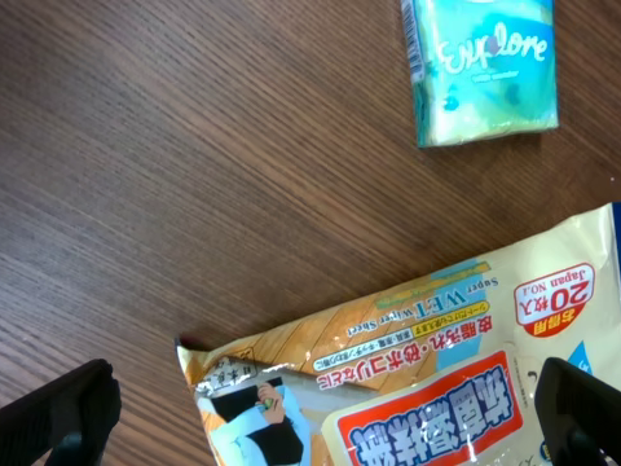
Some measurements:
gripper has to go right for the packet at (480,40)? (Y/N)
Answer: Y
How much reach is still needed along the approach axis to get level with the packet at (480,40)?
Answer: around 102 millimetres
Before grasping, in my camera's picture, do I need to go up or down to point straight at the packet at (480,40)?
Answer: up
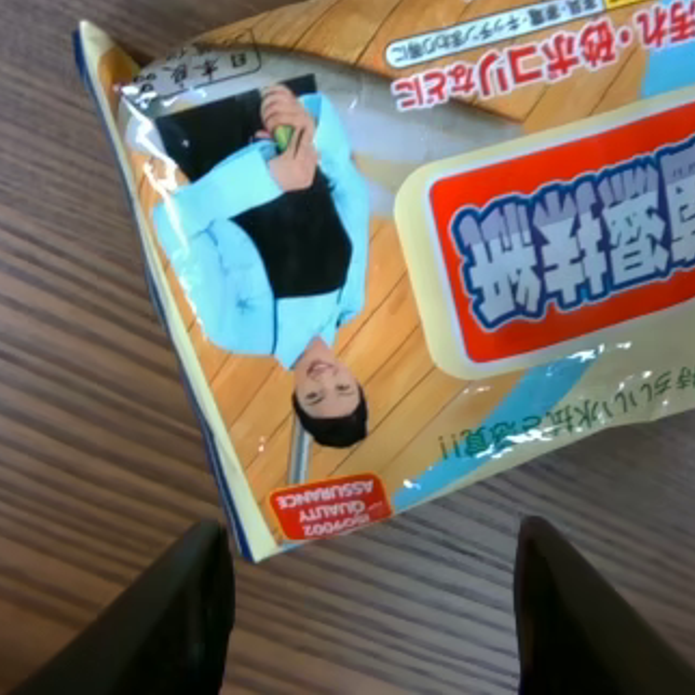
gripper has to go right for the packet at (611,175)? (Y/N)
Answer: Y
How much reach is still needed along the approach axis to get level with the packet at (611,175)?
Answer: around 76 millimetres
Before grasping, in my camera's picture, do I need to go up or down to point straight at the packet at (611,175)?
Answer: up
